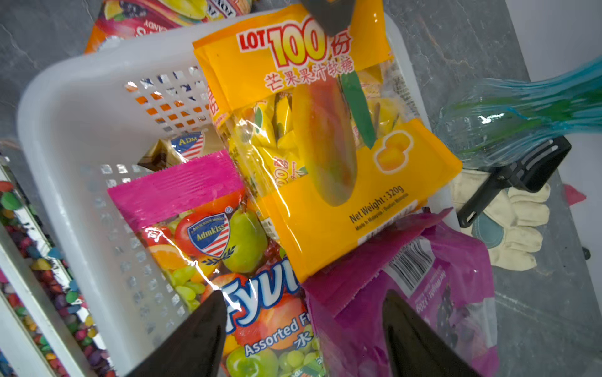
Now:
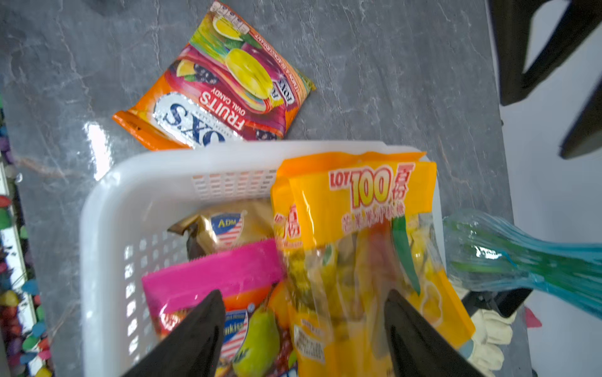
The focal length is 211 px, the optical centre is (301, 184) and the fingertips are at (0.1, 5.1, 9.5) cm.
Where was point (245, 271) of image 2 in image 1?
[213, 179]
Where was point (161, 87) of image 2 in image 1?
[96, 36]
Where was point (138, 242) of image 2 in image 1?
[99, 166]
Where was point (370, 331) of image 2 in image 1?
[319, 185]
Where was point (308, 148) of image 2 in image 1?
[220, 25]
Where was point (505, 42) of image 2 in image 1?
out of view
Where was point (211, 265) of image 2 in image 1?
[176, 176]
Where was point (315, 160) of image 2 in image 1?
[225, 31]
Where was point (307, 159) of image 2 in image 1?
[216, 33]
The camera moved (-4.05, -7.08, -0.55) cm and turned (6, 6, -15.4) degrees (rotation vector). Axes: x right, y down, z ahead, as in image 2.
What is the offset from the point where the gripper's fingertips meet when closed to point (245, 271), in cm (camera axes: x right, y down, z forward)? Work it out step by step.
Same point in image 1: (213, 179)
Lens distortion: small
Corrected for the turn = (213, 179) rotated by (-6, -6, 15.4) degrees = (188, 174)
Shift in y = 174 - 271 = -97 px
Pixels from centre = 174 - 184 = -10 px
Depth = (focal length * move down - pixels from centre * move ahead) / shift = (211 * (-7.08) - (-10) * (-0.55)) / (-97) = (-1493.88 - 5.5) / (-97) = -1499.38 / (-97) = 15.5 cm
Right of the camera: about -4.1 cm
Down from the camera: about 5.9 cm
From the fingertips = (right, down, depth) - fingertips = (-4.1, 5.9, 15.5) - (0.1, 5.1, 9.5) = (-4.2, 0.8, 6.0) cm
Between the fingers? no
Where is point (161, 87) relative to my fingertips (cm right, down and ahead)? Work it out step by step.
Same point in image 1: (96, 36)
Lens distortion: small
Corrected for the turn = (96, 36) rotated by (-6, -6, 15.4) degrees = (115, 3)
Shift in y = 3 - 87 = -84 px
Pixels from centre = 3 - 184 = -181 px
Depth = (focal length * move down - pixels from centre * move ahead) / shift = (211 * (-7.08) - (-181) * (-0.55)) / (-84) = (-1493.88 - 99.55) / (-84) = -1593.43 / (-84) = 19.0 cm
Right of the camera: about -12.7 cm
Down from the camera: about -8.1 cm
From the fingertips = (right, down, depth) - fingertips = (-12.7, -8.1, 19.0) - (0.1, 5.1, 9.5) = (-12.8, -13.2, 9.5) cm
Between the fingers? no
